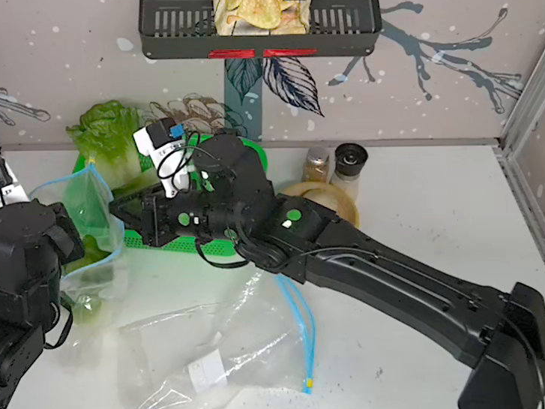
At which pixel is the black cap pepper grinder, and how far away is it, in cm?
(351, 157), 105.4 cm
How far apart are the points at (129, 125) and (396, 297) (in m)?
0.697
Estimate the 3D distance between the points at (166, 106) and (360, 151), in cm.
44.2
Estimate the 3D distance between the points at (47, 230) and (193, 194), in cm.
21.1
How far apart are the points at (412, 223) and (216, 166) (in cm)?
66.8
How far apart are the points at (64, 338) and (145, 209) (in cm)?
16.4
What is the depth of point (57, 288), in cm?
54.6
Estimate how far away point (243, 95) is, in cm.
120.5
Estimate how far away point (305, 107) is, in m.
1.237
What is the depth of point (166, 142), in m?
0.639
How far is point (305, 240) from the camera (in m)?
0.557
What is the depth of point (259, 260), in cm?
56.5
